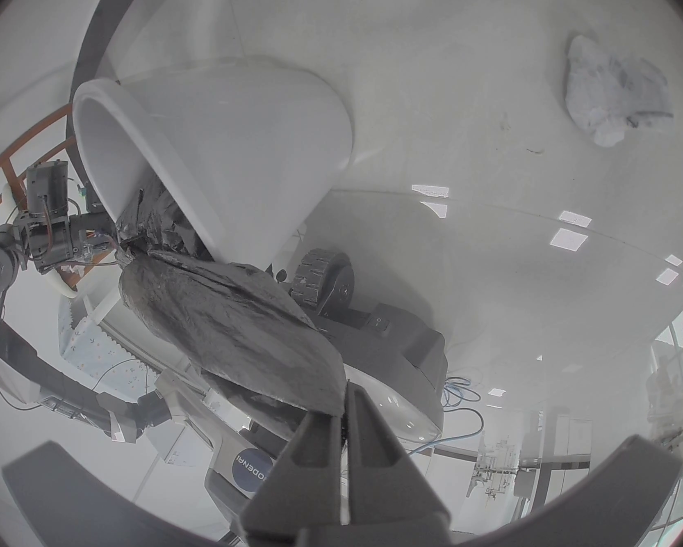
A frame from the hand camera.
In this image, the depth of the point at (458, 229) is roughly 0.27 m.
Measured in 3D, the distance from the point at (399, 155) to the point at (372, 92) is 0.08 m.
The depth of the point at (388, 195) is 0.28 m.
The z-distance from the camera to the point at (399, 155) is 0.23 m.
